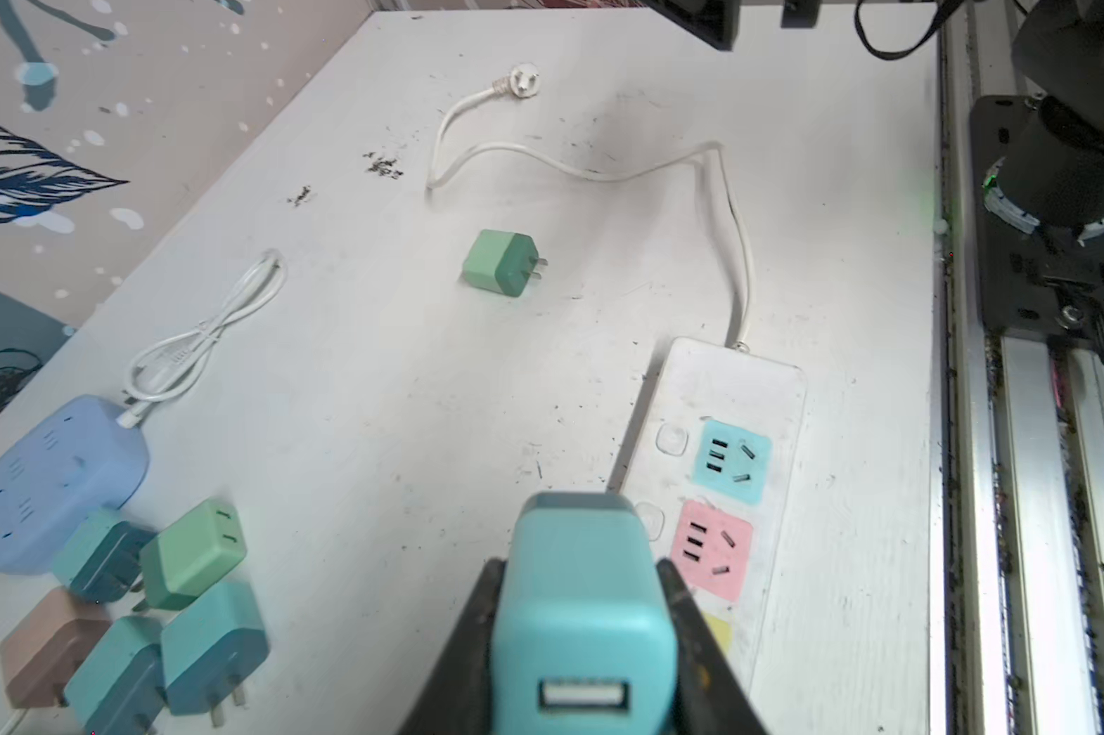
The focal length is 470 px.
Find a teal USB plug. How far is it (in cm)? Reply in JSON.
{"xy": [583, 632], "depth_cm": 6.3}
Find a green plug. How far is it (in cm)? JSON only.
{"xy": [504, 257], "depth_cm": 35.8}
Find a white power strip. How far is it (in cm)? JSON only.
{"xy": [710, 465], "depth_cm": 24.7}
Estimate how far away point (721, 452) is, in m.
0.249
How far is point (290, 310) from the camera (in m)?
0.415
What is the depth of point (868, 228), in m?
0.337
